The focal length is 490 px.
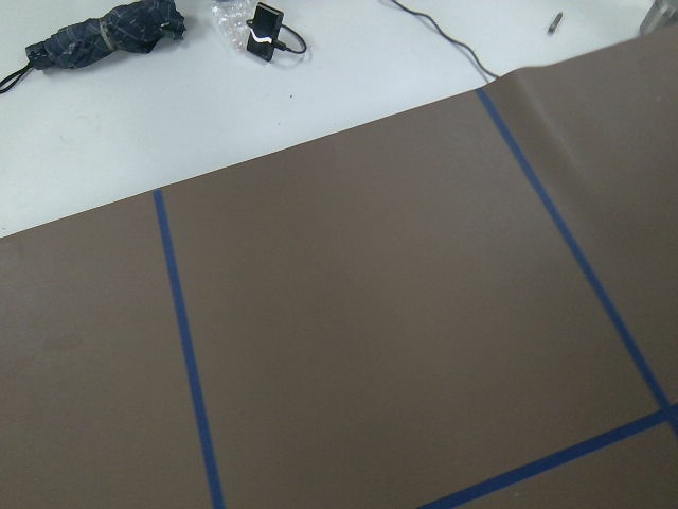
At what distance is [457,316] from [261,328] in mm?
193

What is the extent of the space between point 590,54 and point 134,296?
2.000 ft

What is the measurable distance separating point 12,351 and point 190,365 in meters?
0.182

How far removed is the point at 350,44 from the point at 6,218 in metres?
0.560

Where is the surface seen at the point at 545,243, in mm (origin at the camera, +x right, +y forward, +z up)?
(213, 512, 15)

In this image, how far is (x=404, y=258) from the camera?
51.1cm

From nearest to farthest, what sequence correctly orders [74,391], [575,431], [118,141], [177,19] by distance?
1. [575,431]
2. [74,391]
3. [118,141]
4. [177,19]

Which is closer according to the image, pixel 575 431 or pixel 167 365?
pixel 575 431

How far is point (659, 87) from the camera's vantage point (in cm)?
58.9

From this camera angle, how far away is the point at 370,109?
0.724m

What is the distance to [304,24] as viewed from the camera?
0.803 meters

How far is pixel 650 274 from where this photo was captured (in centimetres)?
49.4

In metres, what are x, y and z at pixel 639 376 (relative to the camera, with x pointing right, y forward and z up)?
(0.276, 0.452, -0.110)

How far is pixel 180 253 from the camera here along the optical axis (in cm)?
52.3

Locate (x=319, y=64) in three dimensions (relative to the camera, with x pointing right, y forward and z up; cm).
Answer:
(-3.1, 76.5, 30.0)

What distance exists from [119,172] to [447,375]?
1.725 ft

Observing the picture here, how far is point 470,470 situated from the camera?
0.425 metres

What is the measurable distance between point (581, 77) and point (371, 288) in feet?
1.234

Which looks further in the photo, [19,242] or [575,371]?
[19,242]

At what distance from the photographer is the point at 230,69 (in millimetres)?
767

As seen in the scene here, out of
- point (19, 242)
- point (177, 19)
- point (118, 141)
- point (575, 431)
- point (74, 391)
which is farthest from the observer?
point (177, 19)

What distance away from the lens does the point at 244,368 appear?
470 millimetres

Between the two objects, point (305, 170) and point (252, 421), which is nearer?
point (252, 421)
